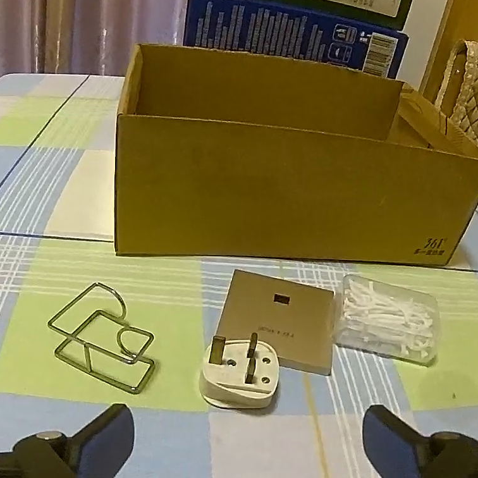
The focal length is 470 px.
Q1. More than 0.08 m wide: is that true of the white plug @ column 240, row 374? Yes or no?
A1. No.

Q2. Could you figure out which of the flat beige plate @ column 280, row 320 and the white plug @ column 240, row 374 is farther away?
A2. The flat beige plate.

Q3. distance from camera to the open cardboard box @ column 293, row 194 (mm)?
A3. 378 mm.

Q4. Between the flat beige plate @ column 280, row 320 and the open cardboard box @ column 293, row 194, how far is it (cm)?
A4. 10.4 cm.

